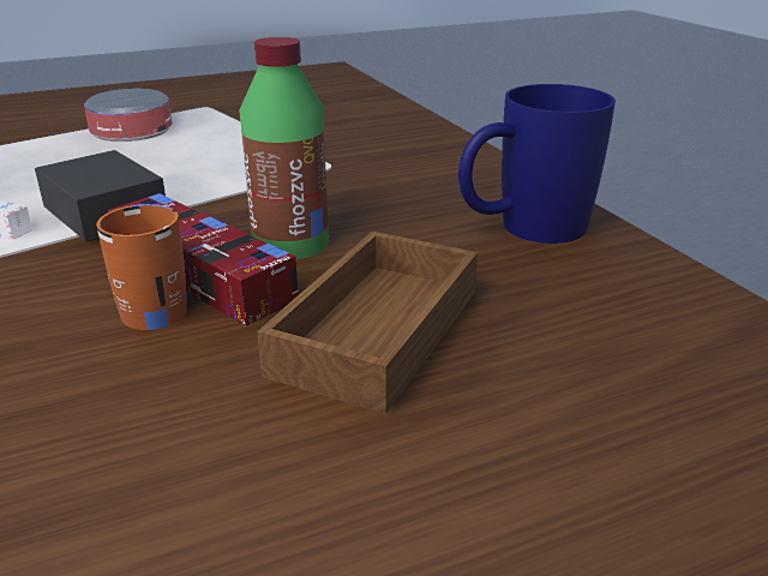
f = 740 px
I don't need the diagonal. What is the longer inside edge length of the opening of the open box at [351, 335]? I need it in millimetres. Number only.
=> 129
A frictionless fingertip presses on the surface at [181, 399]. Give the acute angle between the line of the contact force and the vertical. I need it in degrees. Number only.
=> 0
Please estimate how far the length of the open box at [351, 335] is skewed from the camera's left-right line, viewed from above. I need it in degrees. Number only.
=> 65
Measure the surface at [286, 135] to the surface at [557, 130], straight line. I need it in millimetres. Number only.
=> 185
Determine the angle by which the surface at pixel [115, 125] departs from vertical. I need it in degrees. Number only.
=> 0
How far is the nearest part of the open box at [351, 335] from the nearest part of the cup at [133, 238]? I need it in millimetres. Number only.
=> 77
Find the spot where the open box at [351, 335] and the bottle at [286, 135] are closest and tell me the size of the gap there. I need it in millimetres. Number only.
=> 47
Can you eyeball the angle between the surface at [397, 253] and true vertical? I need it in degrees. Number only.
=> 0
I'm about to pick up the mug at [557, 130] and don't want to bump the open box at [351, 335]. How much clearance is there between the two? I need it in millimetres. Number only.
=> 65
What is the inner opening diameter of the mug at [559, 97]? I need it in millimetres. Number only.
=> 73
